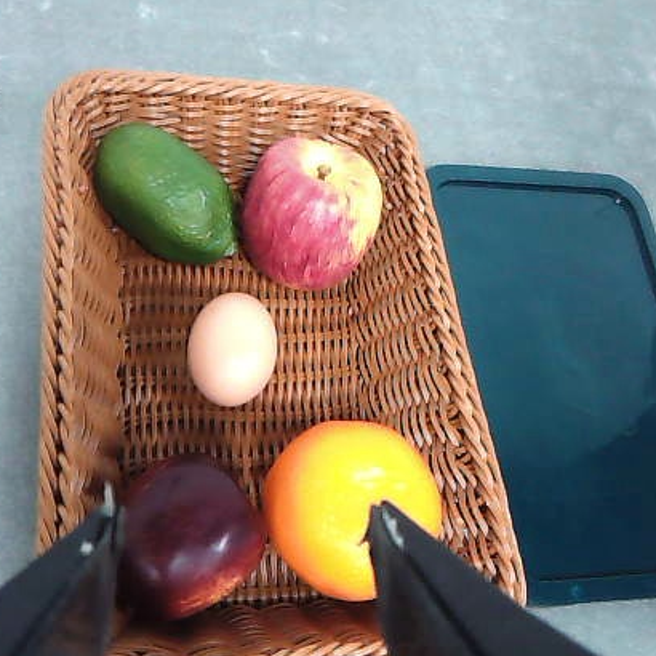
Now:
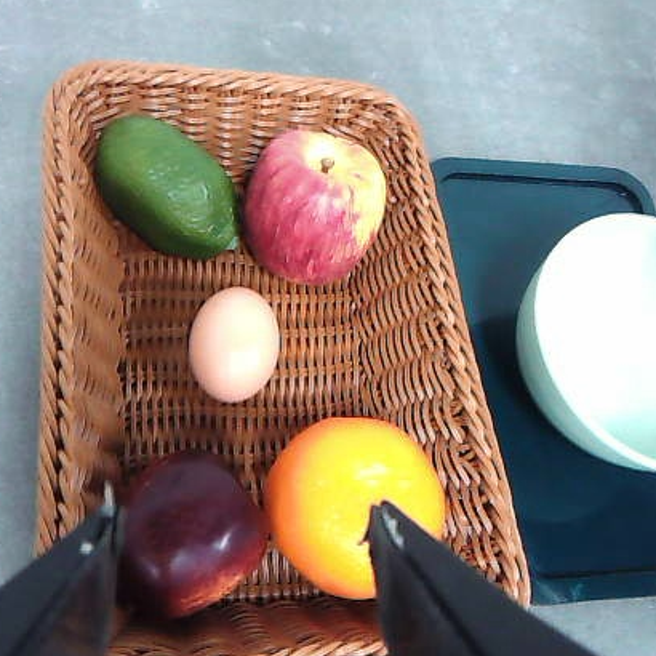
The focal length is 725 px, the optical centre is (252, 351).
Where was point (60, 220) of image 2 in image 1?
[59, 226]
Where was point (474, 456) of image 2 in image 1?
[470, 459]
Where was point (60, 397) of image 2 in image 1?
[59, 401]
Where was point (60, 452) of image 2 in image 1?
[59, 454]
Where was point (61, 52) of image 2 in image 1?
[61, 61]
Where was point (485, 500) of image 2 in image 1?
[481, 502]
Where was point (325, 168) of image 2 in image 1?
[322, 175]
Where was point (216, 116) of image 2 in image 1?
[215, 123]
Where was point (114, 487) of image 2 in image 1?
[113, 488]
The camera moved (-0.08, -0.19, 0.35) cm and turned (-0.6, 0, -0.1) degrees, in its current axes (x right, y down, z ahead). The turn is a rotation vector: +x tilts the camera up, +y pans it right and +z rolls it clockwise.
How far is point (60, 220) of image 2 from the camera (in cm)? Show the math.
Match in image 1: (59, 226)
Lens distortion: small
Without the rotation = (59, 226) rotated by (0.6, 0, 0.1) degrees = (59, 218)
Shift in y = 218 − 220 = -2 px, too small to triangulate
Estimated depth ≈ 33.1 cm
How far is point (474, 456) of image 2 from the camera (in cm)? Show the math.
Match in image 1: (470, 459)
Lens distortion: small
Without the rotation = (470, 459) rotated by (0.6, 0, 0.1) degrees = (469, 452)
Shift in x = 469 − 474 = -5 px, too small to triangulate
Estimated depth ≈ 33.2 cm
